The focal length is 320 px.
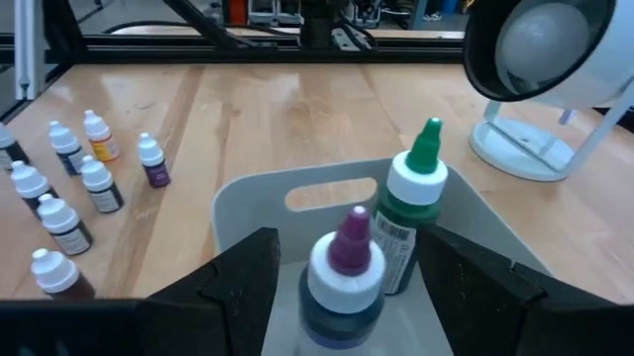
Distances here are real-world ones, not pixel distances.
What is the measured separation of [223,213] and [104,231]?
0.13 meters

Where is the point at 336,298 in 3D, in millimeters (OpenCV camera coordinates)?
(6, 40, 109)

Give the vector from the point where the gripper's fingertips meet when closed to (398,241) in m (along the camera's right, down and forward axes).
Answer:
(0.031, 0.014, 0.060)

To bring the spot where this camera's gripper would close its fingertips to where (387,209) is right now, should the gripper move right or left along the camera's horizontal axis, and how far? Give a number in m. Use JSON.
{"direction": "right", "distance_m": 0.024}

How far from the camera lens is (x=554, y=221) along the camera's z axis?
273 mm

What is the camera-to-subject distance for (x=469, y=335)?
77mm

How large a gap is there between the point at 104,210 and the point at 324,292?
0.22 m

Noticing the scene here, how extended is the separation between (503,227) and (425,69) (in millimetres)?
419

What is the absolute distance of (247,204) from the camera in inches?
7.03

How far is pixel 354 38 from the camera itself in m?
0.46

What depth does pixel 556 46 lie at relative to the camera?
9.61 inches

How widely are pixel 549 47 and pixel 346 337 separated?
26.7 centimetres

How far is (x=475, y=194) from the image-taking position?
0.560 feet

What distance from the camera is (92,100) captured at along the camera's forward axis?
38.6 centimetres

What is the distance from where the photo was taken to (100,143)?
0.944 ft

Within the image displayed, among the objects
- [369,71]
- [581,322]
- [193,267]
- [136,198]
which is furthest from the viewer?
[369,71]

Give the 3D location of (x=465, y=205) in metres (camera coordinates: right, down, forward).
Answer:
(0.081, 0.014, 0.177)

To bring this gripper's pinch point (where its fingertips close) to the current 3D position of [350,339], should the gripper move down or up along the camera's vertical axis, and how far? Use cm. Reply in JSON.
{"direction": "down", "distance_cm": 4.0}

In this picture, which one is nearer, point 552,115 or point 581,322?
point 581,322

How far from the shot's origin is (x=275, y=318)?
0.645 ft

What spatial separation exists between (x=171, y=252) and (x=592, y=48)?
0.31 metres

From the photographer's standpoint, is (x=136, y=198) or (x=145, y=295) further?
(x=136, y=198)

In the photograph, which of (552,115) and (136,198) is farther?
(552,115)

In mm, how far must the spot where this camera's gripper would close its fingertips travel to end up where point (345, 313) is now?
29

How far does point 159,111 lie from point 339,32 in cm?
30.3

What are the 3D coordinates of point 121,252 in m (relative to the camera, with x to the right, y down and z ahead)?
(-0.140, 0.052, 0.226)

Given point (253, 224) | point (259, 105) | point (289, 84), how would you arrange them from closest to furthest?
1. point (253, 224)
2. point (259, 105)
3. point (289, 84)
